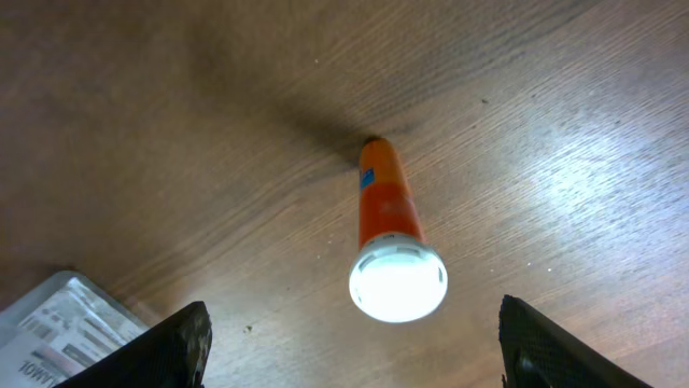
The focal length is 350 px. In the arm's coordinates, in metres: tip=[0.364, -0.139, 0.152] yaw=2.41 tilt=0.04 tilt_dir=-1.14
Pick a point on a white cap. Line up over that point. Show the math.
White cap: at (398, 274)
Where the gripper would land: (352, 149)
Gap right in the picture ≈ 0.019 m
Gap up in the picture ≈ -0.003 m
Picture right, in the arm's axes = (cos(yaw), sin(yaw)) = (cos(2.41), sin(2.41)) = (-0.744, 0.668)
Picture up, in the arm's axes = (-sin(yaw), cos(yaw)) = (-0.668, -0.744)
Move = gap right × picture right + gap up × picture up = 0.019 × (-0.744, 0.668) + (-0.003) × (-0.668, -0.744) = (-0.012, 0.015) m
Goal = tip + move = (0.364, -0.139) + (-0.012, 0.015) = (0.352, -0.124) m
Length of the move = √((-0.012)² + 0.015²) = 0.019 m
Lined up already (within 0.02 m)? 0.019 < 0.02, so yes
